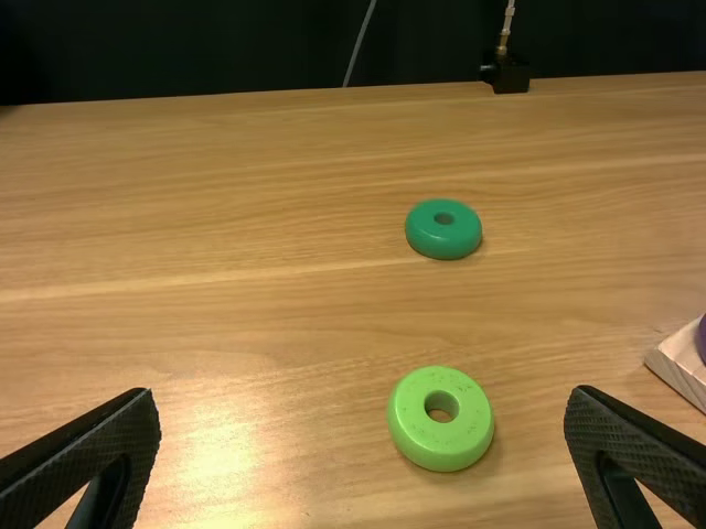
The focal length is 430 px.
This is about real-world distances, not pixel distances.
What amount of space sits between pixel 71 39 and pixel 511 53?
0.55 metres

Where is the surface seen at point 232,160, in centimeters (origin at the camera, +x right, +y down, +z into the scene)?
(-12.5, -10.2, 43.0)

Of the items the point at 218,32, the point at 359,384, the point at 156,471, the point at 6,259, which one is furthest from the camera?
the point at 218,32

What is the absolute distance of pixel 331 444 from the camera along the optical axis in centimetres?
21.6

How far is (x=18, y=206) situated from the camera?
37.1 centimetres

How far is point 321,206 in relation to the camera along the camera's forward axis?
37.1cm

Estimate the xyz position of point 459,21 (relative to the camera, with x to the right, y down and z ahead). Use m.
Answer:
(0.135, -0.319, 0.565)

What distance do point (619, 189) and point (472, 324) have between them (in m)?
0.23

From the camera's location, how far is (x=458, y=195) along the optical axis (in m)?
0.38

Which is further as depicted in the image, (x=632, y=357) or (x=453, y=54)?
(x=453, y=54)

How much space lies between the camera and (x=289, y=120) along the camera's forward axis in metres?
0.50

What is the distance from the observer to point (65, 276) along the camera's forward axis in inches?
12.10

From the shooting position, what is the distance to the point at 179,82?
1.822 feet

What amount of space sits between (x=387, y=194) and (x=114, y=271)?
0.742 feet

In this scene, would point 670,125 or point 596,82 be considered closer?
point 670,125

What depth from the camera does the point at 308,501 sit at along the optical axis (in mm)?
196

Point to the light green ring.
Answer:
(441, 419)

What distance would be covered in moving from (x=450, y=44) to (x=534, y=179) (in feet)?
0.92
